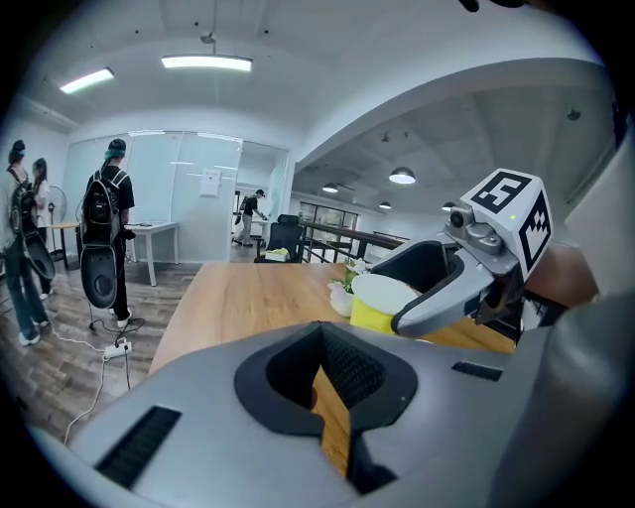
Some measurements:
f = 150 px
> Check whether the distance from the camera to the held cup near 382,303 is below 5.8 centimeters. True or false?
false
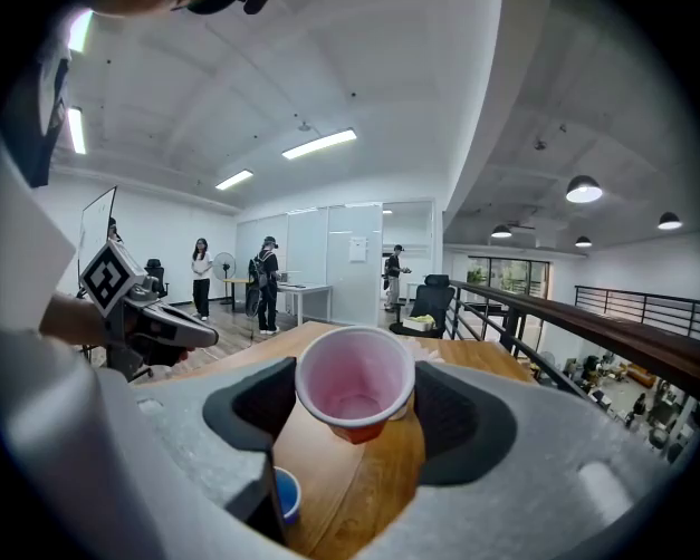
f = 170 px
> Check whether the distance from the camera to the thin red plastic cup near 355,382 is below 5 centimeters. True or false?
false
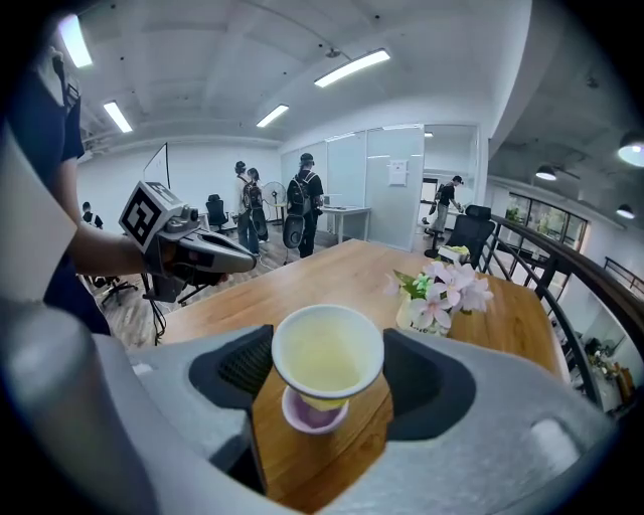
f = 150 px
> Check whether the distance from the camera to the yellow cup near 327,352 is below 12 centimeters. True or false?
true
